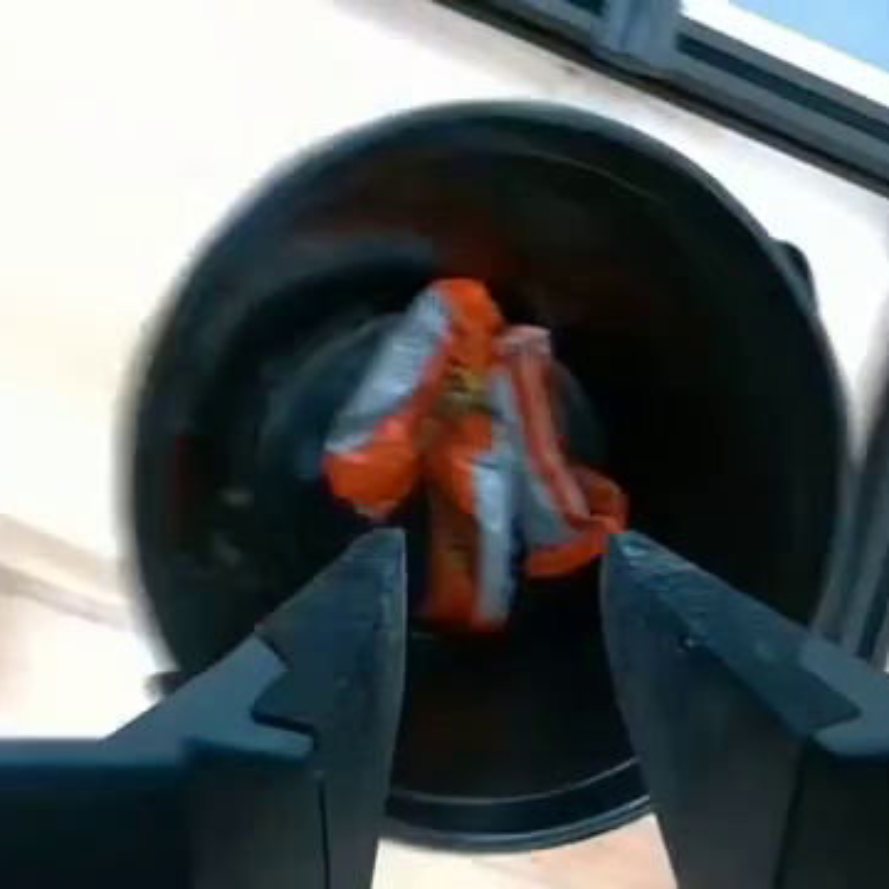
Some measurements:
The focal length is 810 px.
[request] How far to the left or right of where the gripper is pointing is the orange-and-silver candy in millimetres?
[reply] 5 mm to the left
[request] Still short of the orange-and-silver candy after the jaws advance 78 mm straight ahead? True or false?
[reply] True
